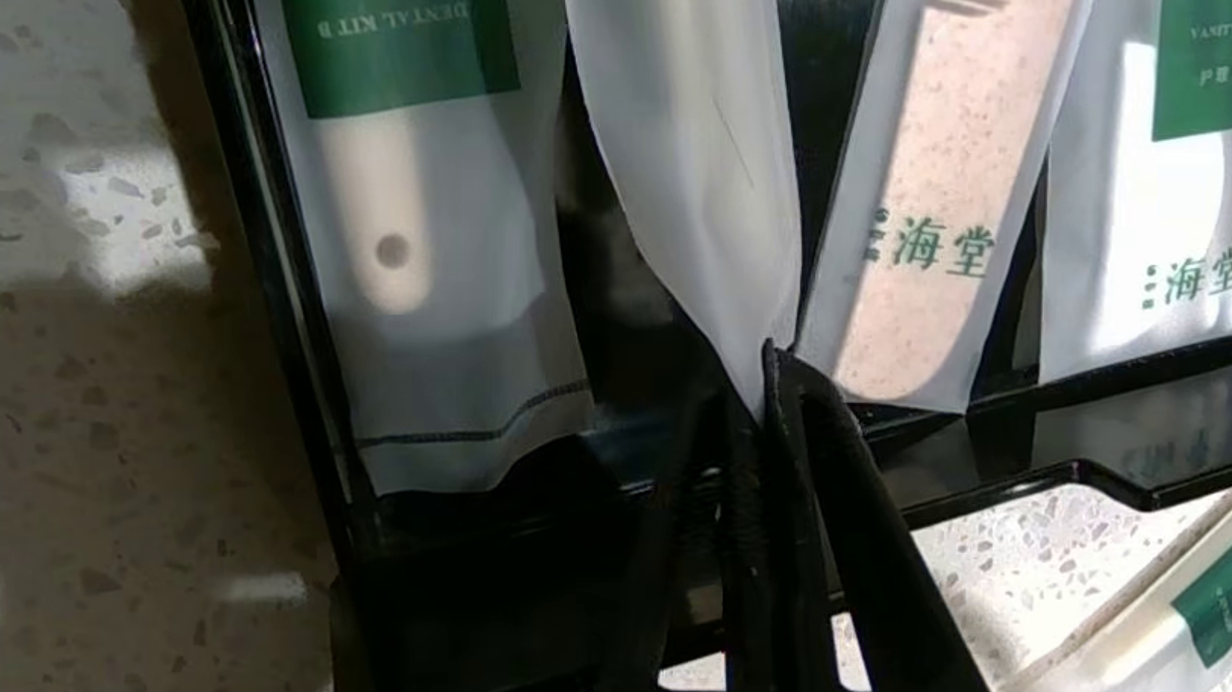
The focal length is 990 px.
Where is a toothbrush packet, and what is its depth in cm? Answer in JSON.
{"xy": [673, 108], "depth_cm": 13.0}
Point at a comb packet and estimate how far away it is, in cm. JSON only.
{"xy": [959, 183], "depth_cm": 16.9}
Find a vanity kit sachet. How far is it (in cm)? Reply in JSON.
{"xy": [1196, 152], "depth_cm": 18.0}
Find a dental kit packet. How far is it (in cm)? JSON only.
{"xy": [417, 183], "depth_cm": 13.5}
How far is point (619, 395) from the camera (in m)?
0.16
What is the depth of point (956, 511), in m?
0.17
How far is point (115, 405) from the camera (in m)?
0.15
